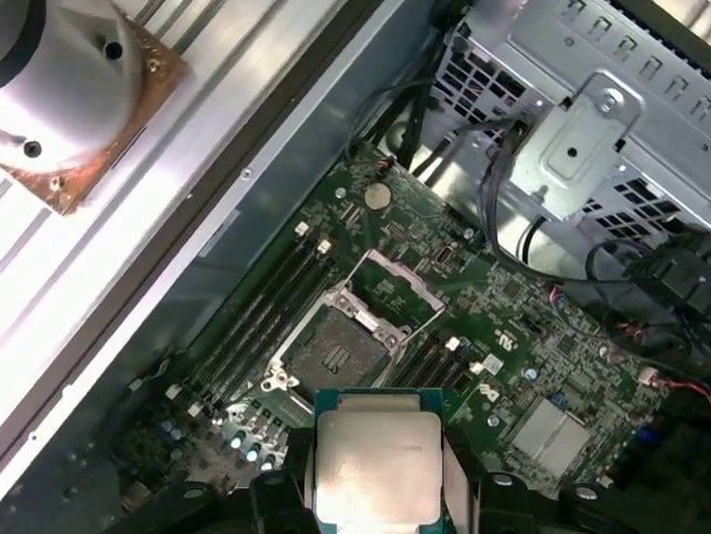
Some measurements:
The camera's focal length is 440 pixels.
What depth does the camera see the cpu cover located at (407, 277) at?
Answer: approx. 32.2 centimeters
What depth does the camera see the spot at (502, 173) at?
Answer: approx. 26.8 centimeters
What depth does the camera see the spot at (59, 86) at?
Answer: approx. 28.5 centimeters
